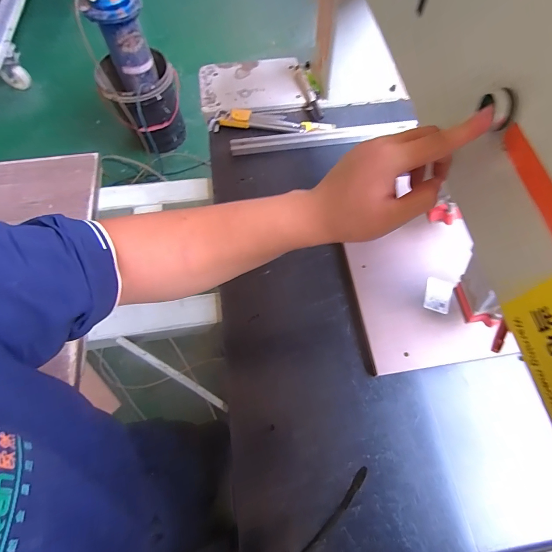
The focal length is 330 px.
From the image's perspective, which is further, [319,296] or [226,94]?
[226,94]

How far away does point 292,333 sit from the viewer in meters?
0.593

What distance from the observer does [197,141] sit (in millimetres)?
1955

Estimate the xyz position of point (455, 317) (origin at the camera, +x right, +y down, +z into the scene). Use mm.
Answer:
(309, 71, 554)

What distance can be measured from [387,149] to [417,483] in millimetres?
471

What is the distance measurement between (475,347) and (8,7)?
107.14 inches

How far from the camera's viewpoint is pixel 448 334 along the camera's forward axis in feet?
1.781

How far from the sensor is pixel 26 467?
219mm

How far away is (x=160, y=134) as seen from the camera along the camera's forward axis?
1.710 meters

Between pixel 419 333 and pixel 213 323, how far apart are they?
36.3 cm

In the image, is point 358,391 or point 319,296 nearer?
point 358,391

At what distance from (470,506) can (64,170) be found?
95.4cm

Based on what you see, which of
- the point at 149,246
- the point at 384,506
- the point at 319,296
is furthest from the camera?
the point at 319,296

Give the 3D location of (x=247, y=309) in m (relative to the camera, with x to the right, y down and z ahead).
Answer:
(-0.049, 0.061, 0.609)

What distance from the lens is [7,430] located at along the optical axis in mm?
222

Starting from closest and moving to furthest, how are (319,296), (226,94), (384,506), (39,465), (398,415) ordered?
(39,465) < (384,506) < (398,415) < (319,296) < (226,94)

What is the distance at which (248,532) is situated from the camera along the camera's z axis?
1.542 ft

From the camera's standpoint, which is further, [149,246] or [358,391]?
[358,391]

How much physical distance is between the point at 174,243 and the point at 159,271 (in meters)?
0.032

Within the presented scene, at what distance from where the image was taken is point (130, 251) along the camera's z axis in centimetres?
32.1

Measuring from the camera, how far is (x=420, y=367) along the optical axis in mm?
525

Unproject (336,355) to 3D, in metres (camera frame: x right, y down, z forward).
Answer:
(0.104, 0.135, 0.563)

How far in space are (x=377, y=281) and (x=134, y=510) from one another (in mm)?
465
